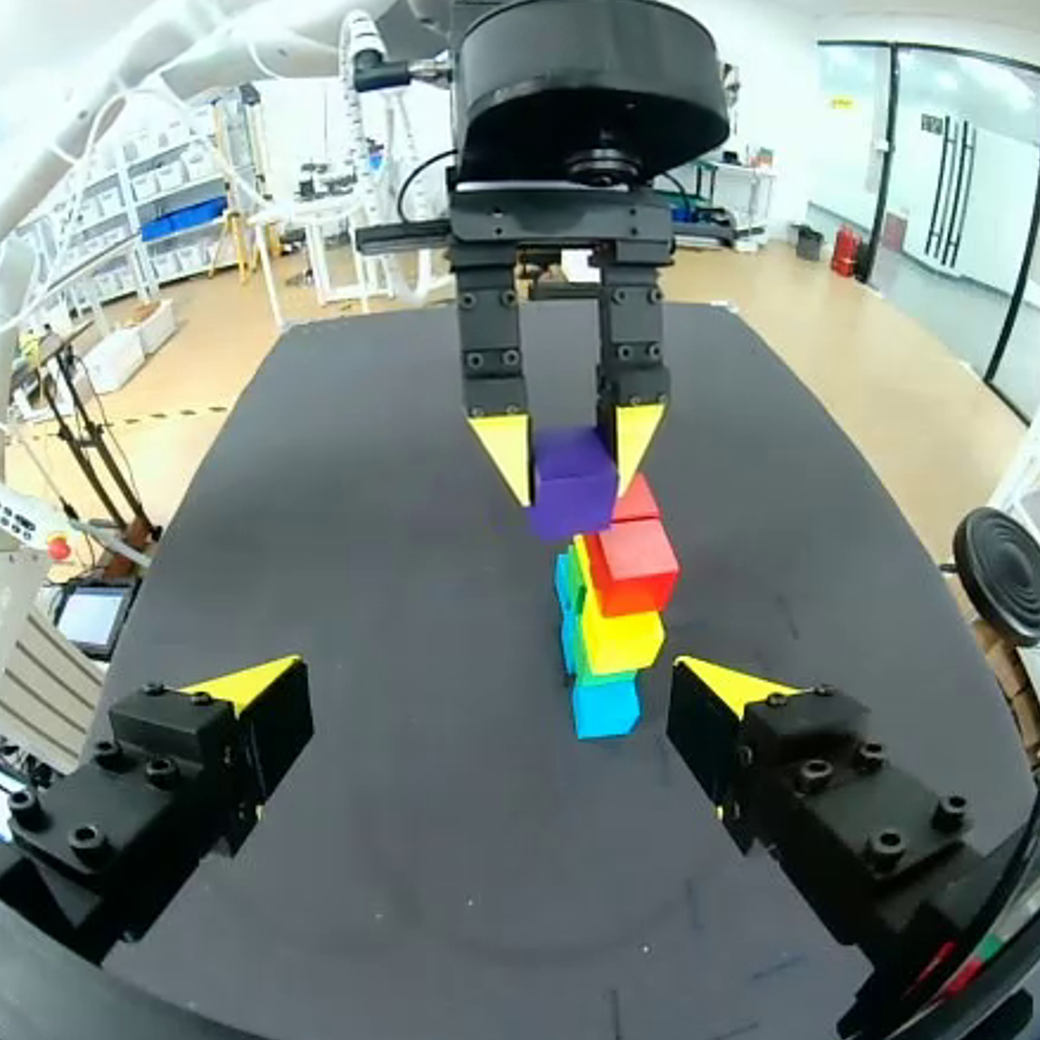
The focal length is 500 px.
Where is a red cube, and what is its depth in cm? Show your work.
Position in the image: (631, 555)
Edges: (627, 521), (642, 613)
Apparent span = sqrt((642 - 627)^2 + (613 - 521)^2) = 93 px
True span ≈ 4.0 cm
Depth = focal length * true span / apparent span = 500 * 4.0 / 93 = 21.5 cm
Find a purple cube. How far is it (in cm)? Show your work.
Position in the image: (574, 465)
Edges: (573, 429), (573, 534)
Apparent span = 534 - 429 = 105 px
True span ≈ 4.0 cm
Depth = focal length * true span / apparent span = 500 * 4.0 / 105 = 19.0 cm
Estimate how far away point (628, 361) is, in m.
0.175
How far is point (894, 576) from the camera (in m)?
0.316
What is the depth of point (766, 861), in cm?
18.5
